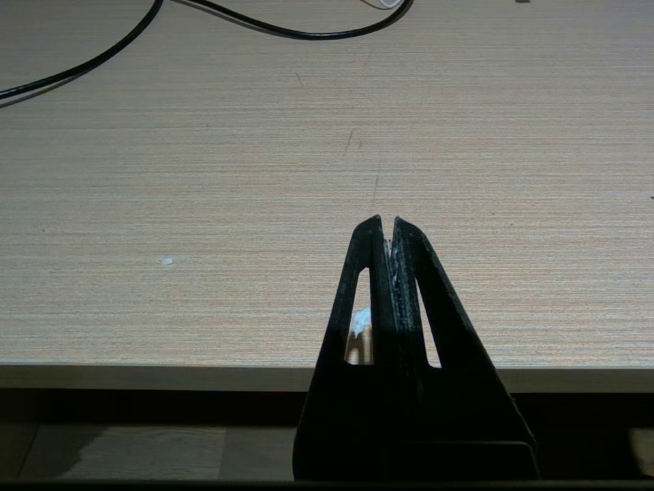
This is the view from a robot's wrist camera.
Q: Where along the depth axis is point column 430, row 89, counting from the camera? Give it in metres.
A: 0.362
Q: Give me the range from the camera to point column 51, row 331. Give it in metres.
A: 0.254
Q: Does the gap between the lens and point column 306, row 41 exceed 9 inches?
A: Yes
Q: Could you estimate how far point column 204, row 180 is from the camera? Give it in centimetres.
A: 31.5
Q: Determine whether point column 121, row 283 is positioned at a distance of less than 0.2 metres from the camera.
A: No
